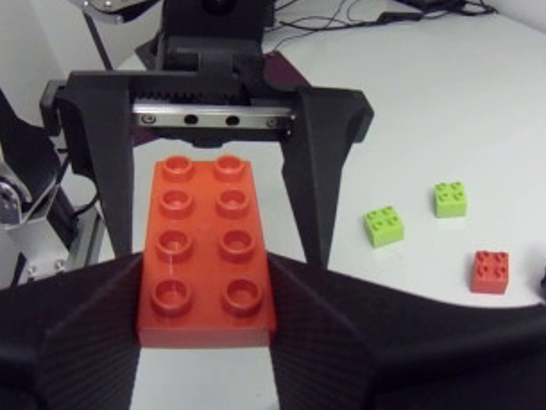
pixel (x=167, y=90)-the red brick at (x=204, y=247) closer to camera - The red brick at (x=204, y=247)
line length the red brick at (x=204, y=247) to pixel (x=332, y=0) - 48.6 inches
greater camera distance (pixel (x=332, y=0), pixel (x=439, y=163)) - Pixel (x=332, y=0)
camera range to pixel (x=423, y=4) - 34.3 inches
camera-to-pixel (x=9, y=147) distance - 13.7 inches
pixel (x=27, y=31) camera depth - 81.1 inches
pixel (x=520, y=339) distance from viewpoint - 1.7 inches
